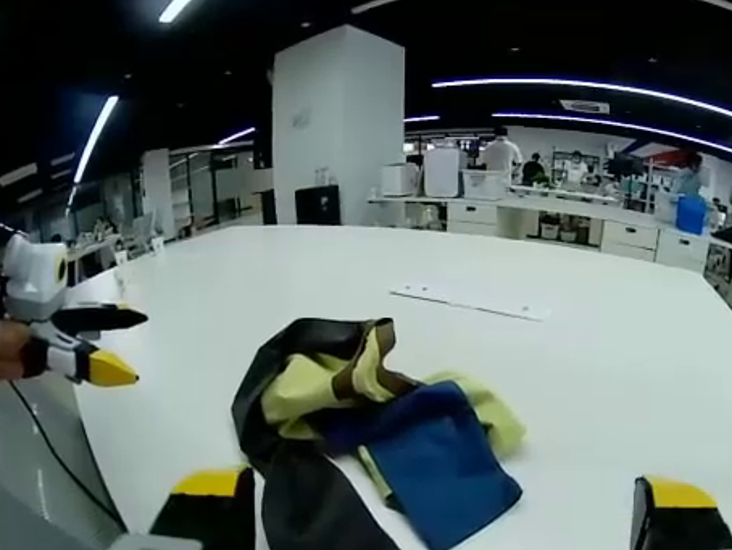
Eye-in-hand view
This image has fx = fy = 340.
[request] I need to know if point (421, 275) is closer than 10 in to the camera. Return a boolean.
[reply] False
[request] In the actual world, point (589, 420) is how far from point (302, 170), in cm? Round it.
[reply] 318 cm
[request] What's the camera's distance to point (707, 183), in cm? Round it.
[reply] 315 cm
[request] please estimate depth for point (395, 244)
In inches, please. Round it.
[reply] 42 in
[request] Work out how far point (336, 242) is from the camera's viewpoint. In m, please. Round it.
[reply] 1.17 m
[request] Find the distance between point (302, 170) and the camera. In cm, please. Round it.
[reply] 311 cm
